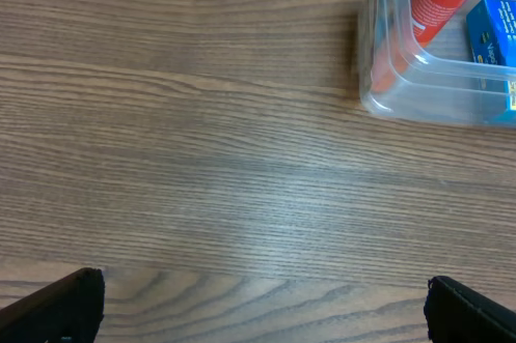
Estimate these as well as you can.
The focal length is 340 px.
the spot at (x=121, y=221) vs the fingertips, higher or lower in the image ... higher
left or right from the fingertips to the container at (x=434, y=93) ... right
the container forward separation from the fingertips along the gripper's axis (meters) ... 0.166
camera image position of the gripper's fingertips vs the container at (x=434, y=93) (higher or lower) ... lower
